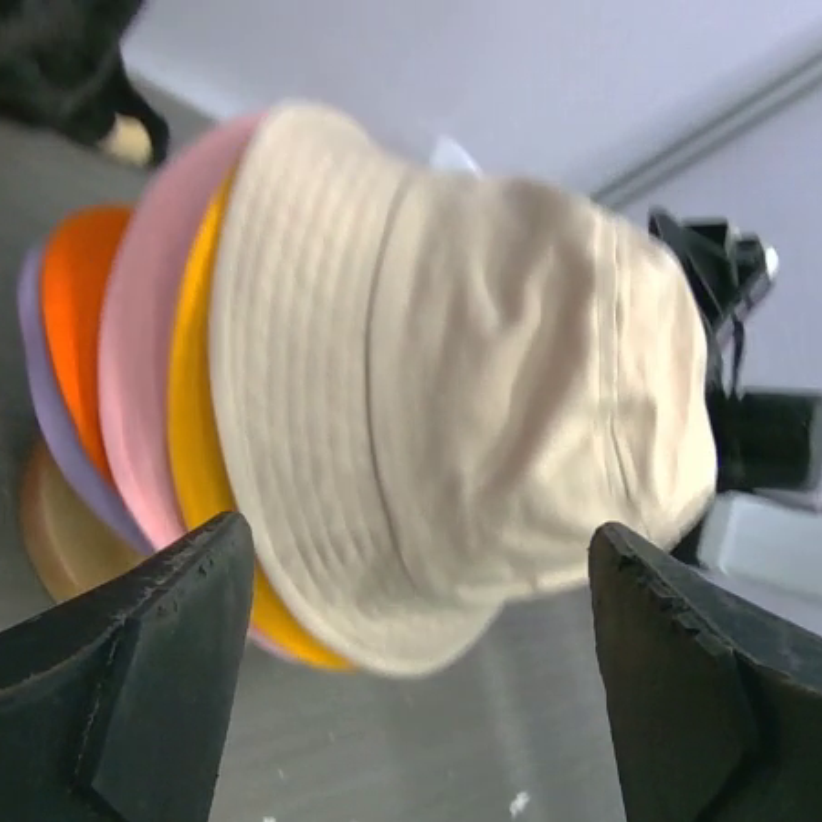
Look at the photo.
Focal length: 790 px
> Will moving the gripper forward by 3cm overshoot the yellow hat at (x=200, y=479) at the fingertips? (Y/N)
N
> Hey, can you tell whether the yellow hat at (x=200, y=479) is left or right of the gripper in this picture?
Left
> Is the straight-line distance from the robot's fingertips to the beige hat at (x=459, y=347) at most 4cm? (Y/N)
N
